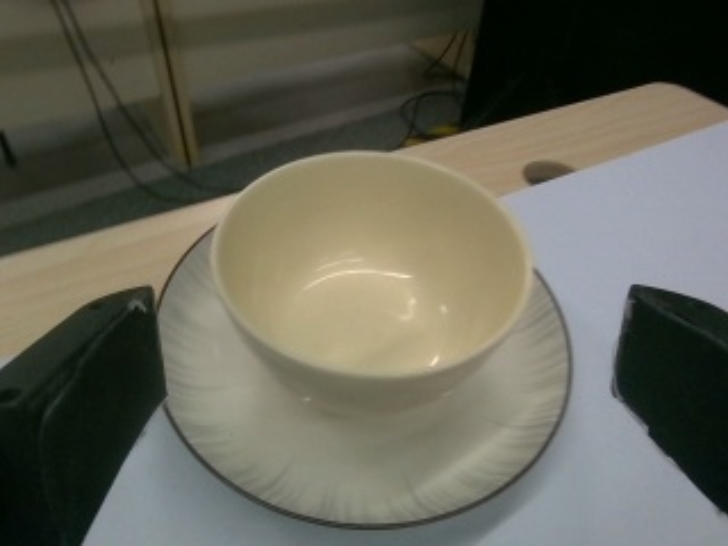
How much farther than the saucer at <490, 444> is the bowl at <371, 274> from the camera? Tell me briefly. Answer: It's 6.4 centimetres farther away.
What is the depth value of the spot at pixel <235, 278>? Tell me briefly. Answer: Somewhere near 19.1 centimetres.
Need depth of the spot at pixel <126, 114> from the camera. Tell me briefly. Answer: Looks like 121.0 centimetres.
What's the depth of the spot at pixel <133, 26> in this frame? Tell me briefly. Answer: It's roughly 108.1 centimetres from the lens.
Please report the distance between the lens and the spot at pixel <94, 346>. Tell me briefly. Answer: It's about 6.9 centimetres away.
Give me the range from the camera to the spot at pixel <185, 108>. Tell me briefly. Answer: 127.0 centimetres or so.
